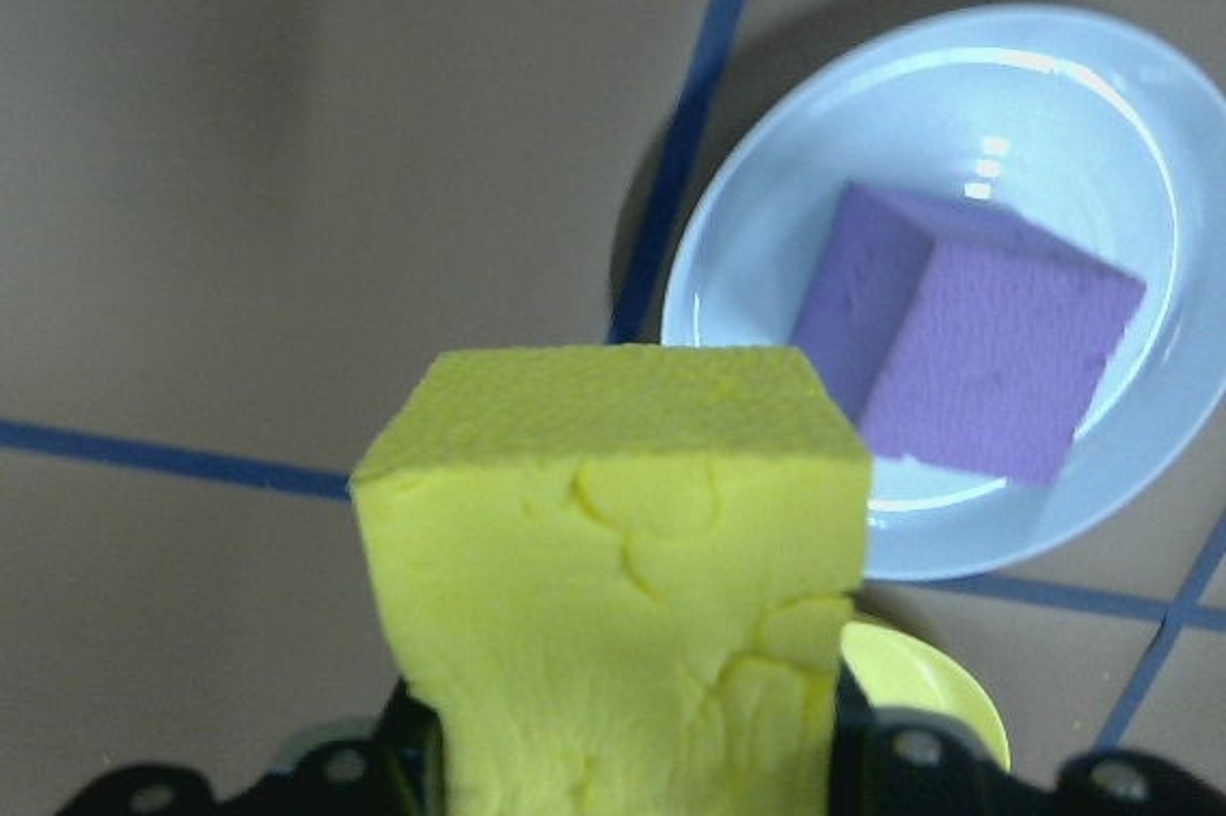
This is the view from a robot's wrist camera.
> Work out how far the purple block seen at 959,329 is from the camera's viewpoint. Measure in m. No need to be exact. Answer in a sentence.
The depth of the purple block seen at 959,329 is 0.25 metres.
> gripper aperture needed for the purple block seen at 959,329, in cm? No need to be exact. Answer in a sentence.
From the image, the width of the purple block seen at 959,329 is estimated at 8 centimetres.
